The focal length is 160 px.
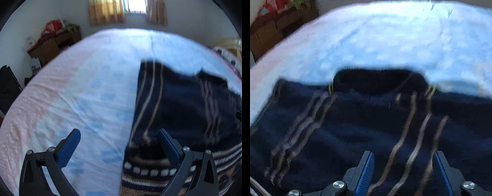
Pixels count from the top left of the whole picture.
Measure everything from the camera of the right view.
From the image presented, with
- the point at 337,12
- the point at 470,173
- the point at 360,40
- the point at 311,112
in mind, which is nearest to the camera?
the point at 470,173

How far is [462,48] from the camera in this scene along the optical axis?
1.009ft

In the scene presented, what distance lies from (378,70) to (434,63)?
120 mm

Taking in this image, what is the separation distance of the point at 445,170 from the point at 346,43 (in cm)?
44.0

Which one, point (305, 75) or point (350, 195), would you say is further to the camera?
point (305, 75)

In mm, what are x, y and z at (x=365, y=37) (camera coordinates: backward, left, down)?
(-450, 23, -182)

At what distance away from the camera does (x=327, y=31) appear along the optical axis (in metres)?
0.617

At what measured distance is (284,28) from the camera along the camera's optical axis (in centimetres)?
172.5

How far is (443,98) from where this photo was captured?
17.1 centimetres

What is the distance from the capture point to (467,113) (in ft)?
0.503

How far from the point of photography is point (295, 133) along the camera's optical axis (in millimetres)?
195

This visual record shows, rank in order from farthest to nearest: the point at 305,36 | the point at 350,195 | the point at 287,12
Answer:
the point at 287,12 > the point at 305,36 > the point at 350,195

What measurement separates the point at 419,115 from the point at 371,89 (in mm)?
80

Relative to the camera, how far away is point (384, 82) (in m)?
0.212

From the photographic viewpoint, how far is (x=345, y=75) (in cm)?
23.7

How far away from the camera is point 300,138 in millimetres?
186

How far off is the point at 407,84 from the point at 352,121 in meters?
0.082

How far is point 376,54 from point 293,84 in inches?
7.44

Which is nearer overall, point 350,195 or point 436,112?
point 350,195

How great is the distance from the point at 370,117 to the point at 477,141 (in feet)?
0.415

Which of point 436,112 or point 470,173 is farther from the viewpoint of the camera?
point 436,112

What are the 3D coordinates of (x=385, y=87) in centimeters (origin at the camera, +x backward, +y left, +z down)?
(-20.9, -1.9, -1.4)

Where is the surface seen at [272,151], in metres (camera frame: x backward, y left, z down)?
(-0.179, 0.143, 0.068)
